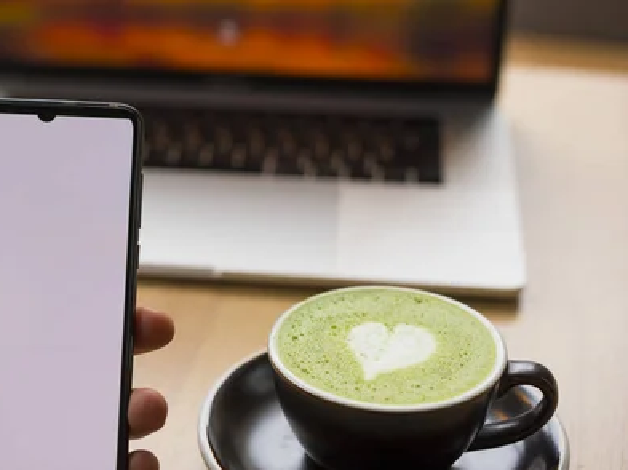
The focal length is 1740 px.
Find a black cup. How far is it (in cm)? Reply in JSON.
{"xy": [409, 427], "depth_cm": 66.8}
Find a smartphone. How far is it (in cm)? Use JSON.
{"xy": [34, 304], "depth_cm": 71.4}
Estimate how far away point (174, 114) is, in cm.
102.0
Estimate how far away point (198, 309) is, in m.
0.868
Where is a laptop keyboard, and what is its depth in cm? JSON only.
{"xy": [294, 146], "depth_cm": 98.9}
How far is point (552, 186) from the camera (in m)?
0.980
